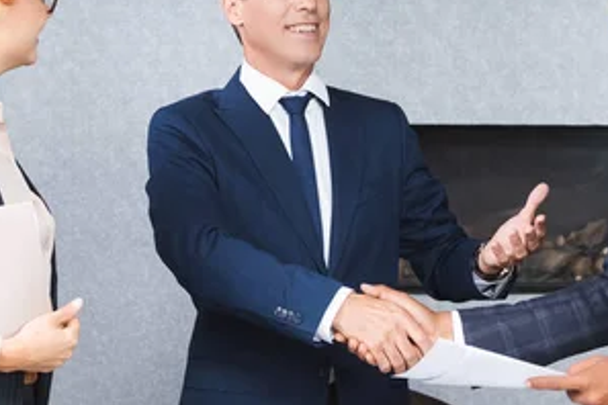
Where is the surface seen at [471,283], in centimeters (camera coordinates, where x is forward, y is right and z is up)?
(303, 31, -15)

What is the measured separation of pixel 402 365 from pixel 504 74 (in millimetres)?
1686

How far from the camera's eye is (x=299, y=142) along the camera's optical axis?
2.89 meters

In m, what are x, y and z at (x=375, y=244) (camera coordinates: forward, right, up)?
(2.89, 0.13, -0.07)

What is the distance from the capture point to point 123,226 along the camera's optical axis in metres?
4.23

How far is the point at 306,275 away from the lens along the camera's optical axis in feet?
8.81

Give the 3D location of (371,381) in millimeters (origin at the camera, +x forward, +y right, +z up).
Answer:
(2837, 118, -313)

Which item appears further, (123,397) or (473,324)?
(123,397)

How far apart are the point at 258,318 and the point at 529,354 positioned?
1.65ft

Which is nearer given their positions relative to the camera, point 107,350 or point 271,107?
point 271,107

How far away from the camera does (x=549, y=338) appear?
285 cm

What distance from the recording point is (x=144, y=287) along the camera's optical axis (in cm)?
423

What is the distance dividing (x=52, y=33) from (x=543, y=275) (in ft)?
4.69

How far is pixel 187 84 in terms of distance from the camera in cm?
419

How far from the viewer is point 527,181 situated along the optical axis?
14.1ft

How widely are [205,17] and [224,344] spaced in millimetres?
1555

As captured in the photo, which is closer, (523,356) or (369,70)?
(523,356)

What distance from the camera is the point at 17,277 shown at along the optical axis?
2.43 meters

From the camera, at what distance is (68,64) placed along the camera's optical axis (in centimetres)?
420

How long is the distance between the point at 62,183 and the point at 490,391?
1241 millimetres

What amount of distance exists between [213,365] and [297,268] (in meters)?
0.25
